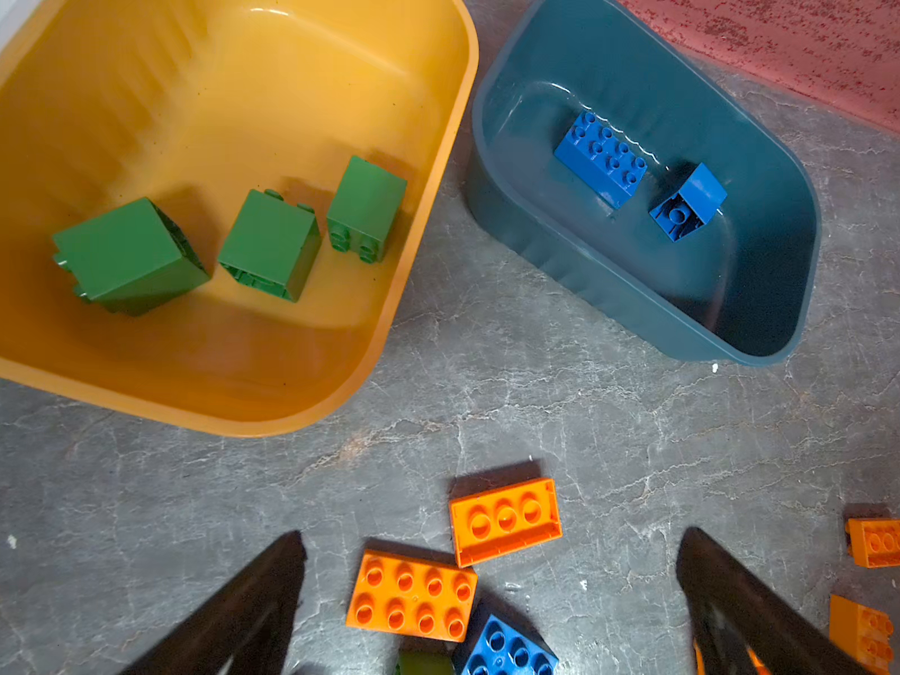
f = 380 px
Prompt: Quick question, how long is the orange lego located at (410,596)? Reply in plain English.
Response: Probably 63 millimetres.

Prompt: The chunky green lego located at (129,256) is how far from the yellow tub located at (174,102)? Reply in plain English.
Response: Close to 100 millimetres.

Prompt: What's the spatial distance between the orange lego located at (410,596) and the green brick located at (271,242)? Reply in plain English.
Response: Close to 184 millimetres.

